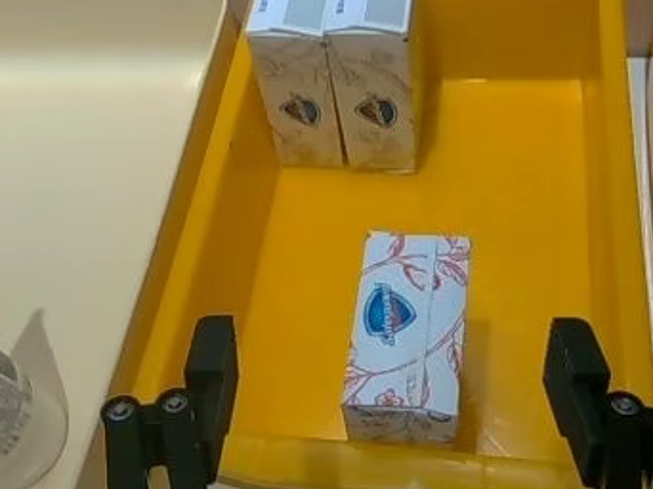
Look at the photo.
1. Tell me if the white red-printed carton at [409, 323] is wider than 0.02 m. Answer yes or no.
Yes.
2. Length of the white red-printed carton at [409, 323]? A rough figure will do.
Around 0.06 m.
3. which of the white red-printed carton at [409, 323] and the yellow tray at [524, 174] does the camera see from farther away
The yellow tray.
